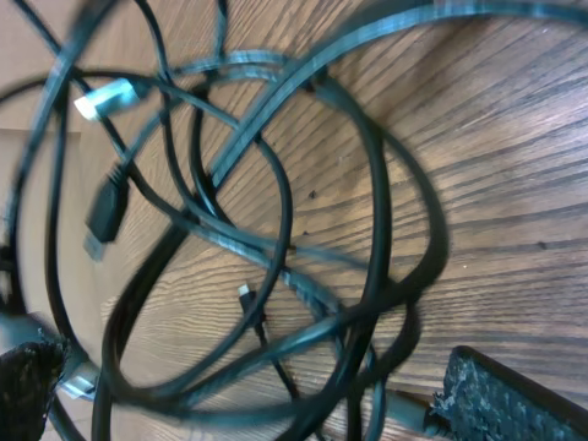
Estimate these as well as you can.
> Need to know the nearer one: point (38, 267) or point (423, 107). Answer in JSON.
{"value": "point (423, 107)"}
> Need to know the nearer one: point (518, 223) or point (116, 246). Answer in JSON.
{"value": "point (518, 223)"}
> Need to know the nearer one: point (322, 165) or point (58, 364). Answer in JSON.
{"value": "point (58, 364)"}
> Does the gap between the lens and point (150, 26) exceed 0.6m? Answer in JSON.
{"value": false}
